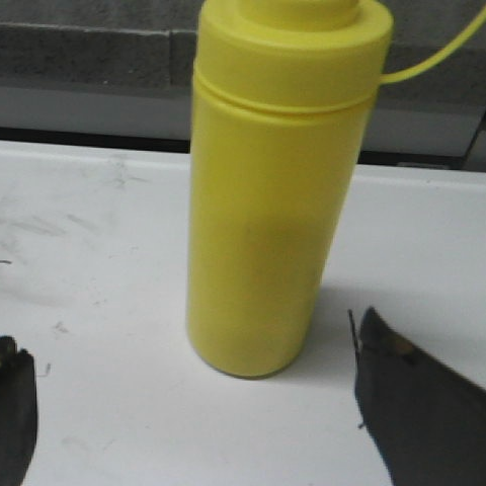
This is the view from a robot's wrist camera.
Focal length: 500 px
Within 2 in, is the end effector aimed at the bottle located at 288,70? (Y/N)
N

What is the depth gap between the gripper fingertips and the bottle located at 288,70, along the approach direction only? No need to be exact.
0.04 m

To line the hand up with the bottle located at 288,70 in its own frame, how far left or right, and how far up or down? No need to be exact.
right by 0.03 m / up by 0.06 m

